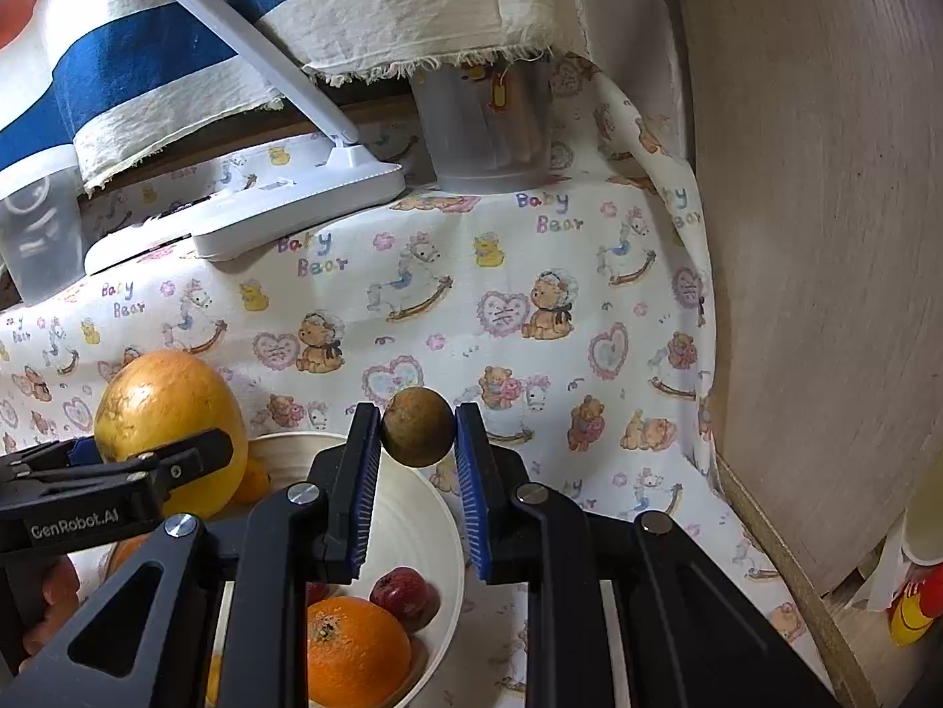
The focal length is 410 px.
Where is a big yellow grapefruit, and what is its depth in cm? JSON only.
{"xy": [166, 396], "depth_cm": 16.4}
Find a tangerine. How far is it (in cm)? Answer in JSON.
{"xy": [359, 647], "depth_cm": 10.5}
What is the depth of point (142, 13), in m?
0.187
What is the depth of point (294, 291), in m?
0.219
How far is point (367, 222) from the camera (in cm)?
21.4
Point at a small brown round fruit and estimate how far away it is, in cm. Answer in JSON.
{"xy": [418, 420], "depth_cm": 11.3}
